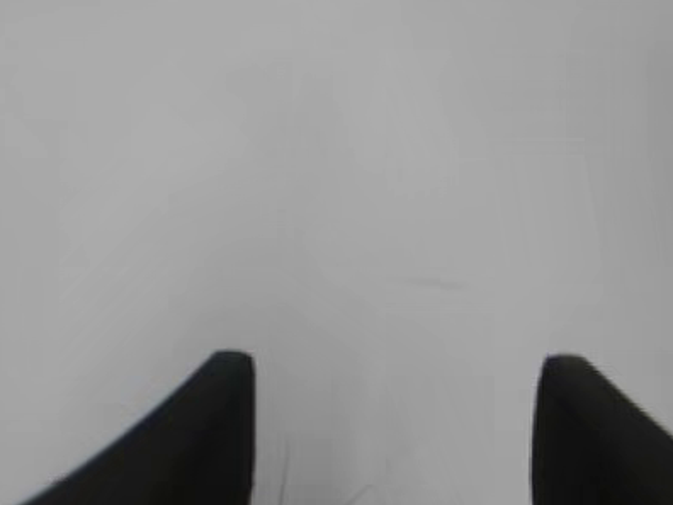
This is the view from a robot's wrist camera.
the spot at pixel [396, 118] distance from viewpoint: 19.0 in
deeper of the spot at pixel [580, 230] and the spot at pixel [568, 5]: the spot at pixel [568, 5]
dist the spot at pixel [568, 5] to the spot at pixel [150, 476]: 20.8 in
the spot at pixel [72, 334] vs the spot at pixel [150, 476] farther: the spot at pixel [72, 334]
the spot at pixel [396, 118] to the spot at pixel [580, 230] dist: 4.9 in
the spot at pixel [106, 220] camera depth: 17.2 in
